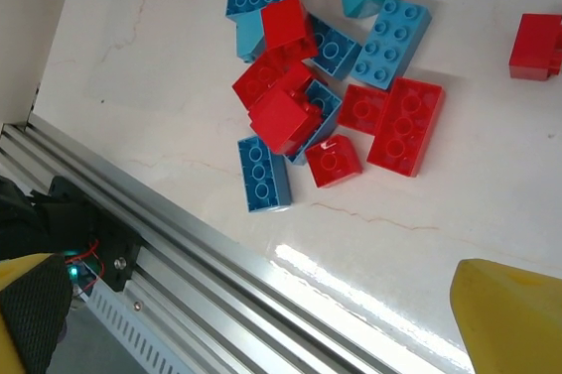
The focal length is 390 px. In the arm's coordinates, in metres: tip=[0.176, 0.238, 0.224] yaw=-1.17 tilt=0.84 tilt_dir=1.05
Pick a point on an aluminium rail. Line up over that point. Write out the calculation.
Aluminium rail: pixel (206, 246)
Where the gripper would land: (431, 228)
Error right in the image ≈ -0.210 m
Error up in the image ≈ -0.026 m
Image right, in the arm's axes = (cos(yaw), sin(yaw)) = (cos(-1.17), sin(-1.17)) = (0.390, -0.921)
Image up, in the arm's axes = (-sin(yaw), cos(yaw)) = (0.921, 0.390)
Move = error right * image right + error up * image up = -0.210 * (0.390, -0.921) + (-0.026) * (0.921, 0.390) = (-0.106, 0.183) m
Goal = tip + move = (0.176, 0.238) + (-0.106, 0.183) = (0.070, 0.421) m
Length of the move = sqrt((-0.106)^2 + 0.183^2) = 0.211 m
Lined up already (within 0.02 m)? 0.211 >= 0.02, so no
